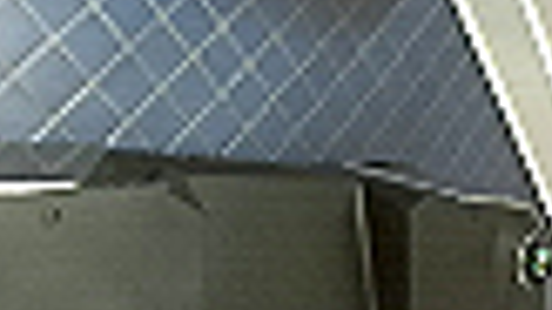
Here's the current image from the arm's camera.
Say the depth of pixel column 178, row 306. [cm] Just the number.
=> 35.8
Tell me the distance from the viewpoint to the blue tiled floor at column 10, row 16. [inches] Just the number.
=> 22.3
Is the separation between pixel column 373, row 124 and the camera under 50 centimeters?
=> nope
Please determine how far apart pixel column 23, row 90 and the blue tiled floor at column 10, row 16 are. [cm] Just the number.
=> 6.5
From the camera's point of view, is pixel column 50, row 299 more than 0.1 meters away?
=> yep
